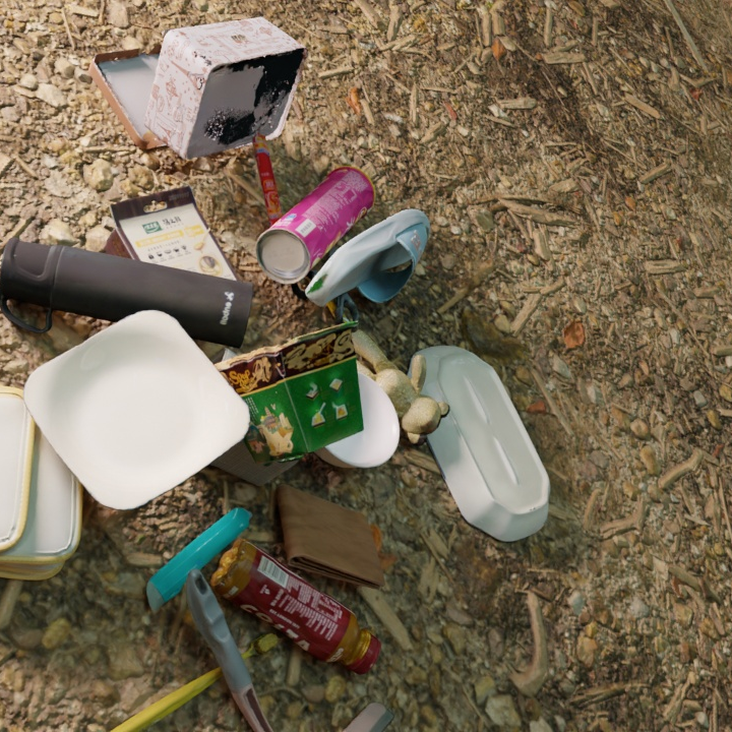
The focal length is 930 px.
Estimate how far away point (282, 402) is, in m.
0.83
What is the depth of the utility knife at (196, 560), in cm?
90.1
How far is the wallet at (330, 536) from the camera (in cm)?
96.1
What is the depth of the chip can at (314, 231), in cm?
113.3
